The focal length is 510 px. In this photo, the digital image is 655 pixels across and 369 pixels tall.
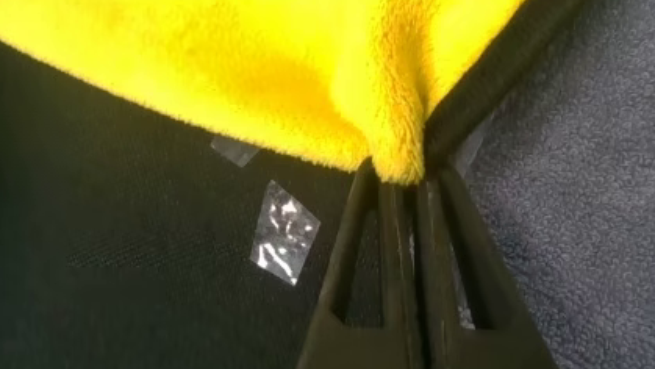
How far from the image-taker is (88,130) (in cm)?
18.3

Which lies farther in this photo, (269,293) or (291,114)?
(269,293)

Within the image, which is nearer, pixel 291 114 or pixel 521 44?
pixel 521 44

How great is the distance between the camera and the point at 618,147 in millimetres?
113

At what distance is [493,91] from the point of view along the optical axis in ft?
0.369

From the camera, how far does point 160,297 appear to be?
6.96 inches

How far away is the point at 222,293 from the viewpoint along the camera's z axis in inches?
6.58

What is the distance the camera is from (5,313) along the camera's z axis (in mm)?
208

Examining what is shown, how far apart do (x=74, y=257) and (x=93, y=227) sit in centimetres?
1.5

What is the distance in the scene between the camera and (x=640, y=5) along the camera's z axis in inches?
4.29

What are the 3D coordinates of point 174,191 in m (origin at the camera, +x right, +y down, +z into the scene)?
(-0.050, 0.002, 0.171)

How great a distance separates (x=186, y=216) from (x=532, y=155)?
109 millimetres

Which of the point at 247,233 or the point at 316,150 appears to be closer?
the point at 316,150

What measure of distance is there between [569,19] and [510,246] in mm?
57

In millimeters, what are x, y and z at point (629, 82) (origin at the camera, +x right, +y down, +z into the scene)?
(69, -23, 111)

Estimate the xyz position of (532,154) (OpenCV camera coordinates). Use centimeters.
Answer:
(5.1, -0.7, 12.2)

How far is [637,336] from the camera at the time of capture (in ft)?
0.378

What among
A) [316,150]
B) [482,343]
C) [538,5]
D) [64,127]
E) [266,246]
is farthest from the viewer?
[64,127]

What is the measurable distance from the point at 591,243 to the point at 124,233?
148mm

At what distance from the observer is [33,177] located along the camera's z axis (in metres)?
0.196

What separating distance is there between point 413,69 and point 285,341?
9.3 cm

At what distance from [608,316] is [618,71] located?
0.191ft

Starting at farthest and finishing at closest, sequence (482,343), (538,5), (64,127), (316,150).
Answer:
(64,127) → (316,150) → (538,5) → (482,343)
